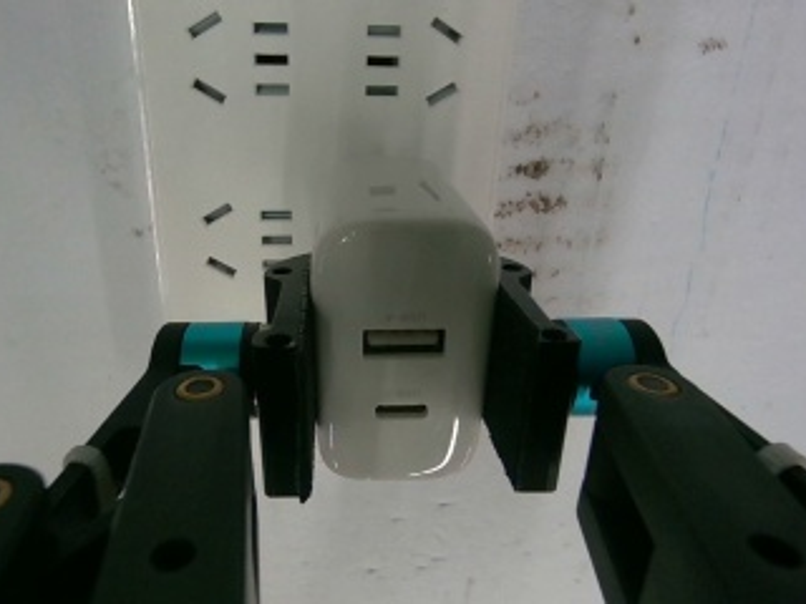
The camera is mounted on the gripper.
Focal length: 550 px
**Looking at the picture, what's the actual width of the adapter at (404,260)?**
30 millimeters

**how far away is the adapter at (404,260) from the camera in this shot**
89 millimeters

